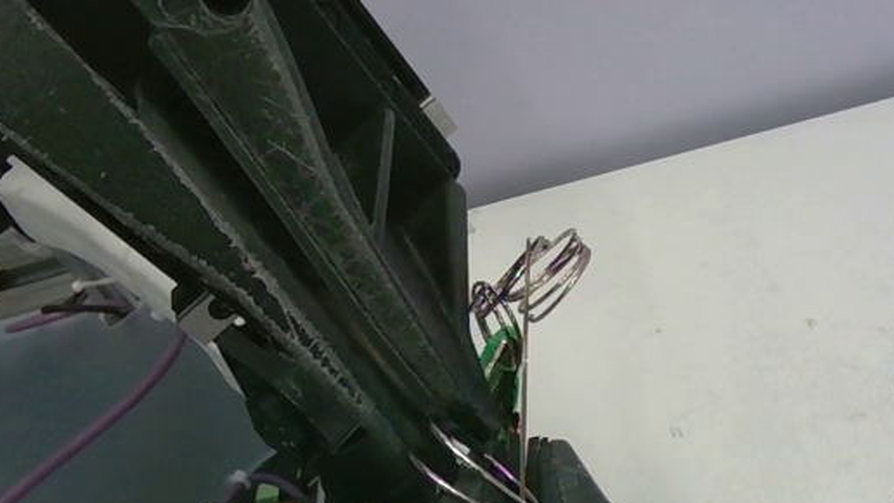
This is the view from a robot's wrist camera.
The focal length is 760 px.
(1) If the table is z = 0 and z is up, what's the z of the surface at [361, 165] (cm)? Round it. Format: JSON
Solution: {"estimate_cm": 30}
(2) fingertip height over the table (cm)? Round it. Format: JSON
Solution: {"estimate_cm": 25}
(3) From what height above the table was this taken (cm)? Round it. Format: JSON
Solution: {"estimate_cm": 37}
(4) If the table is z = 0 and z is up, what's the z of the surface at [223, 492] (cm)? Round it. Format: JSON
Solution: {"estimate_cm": 0}
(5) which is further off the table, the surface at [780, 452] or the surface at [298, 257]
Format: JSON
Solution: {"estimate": "surface at [298, 257]"}
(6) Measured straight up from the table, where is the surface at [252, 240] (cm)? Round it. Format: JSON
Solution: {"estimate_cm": 31}
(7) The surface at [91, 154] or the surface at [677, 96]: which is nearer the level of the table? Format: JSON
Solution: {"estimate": "surface at [677, 96]"}
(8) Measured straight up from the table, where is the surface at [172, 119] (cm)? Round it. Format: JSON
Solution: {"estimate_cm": 32}
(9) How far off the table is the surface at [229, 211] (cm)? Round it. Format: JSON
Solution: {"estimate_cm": 31}
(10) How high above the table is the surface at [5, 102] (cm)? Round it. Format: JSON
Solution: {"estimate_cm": 33}
